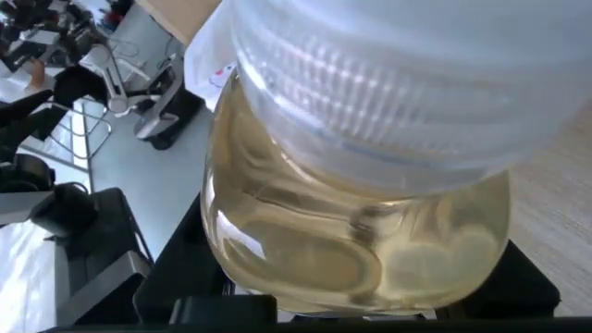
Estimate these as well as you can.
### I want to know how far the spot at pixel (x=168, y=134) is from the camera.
1.904 metres

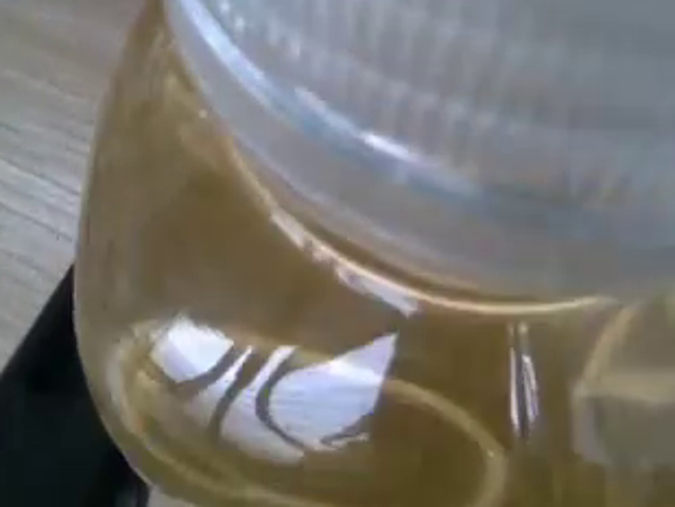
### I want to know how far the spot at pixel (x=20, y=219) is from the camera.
0.199 metres

